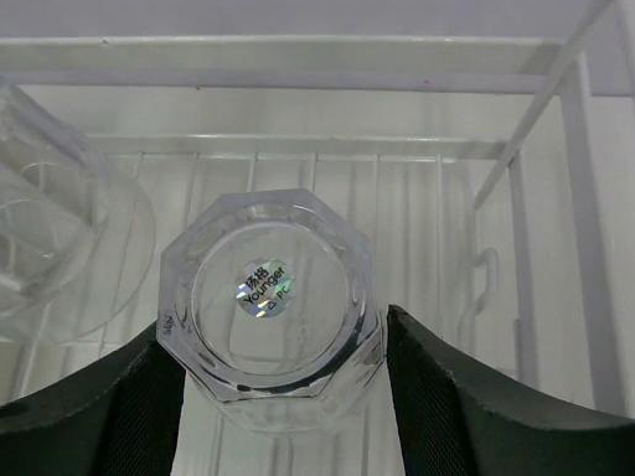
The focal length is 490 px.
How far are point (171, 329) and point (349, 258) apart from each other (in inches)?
1.78

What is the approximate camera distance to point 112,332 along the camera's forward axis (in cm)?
22.9

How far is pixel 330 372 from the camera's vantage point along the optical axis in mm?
111

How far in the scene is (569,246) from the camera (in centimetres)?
24.0

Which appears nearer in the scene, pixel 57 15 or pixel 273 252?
pixel 273 252

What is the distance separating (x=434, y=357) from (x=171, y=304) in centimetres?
6.1

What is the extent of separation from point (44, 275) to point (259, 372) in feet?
0.27

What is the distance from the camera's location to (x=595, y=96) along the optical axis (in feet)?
0.90

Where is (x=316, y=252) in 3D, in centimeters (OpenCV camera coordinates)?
(0.0, 0.4, 11.8)

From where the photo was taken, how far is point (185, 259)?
0.12 metres

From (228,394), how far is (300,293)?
2.9 centimetres

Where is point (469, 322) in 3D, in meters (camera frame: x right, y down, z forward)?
(0.070, 0.039, 0.225)

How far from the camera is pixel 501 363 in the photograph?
21.9cm

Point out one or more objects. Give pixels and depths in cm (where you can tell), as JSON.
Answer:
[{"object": "clear eight-sided cup", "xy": [268, 301]}, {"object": "dish rack", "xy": [545, 103], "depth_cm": 16.4}]

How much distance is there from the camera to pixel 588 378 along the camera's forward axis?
0.22 meters

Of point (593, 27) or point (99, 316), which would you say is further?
point (99, 316)

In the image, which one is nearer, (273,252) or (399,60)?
(273,252)

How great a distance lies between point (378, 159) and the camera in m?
0.26
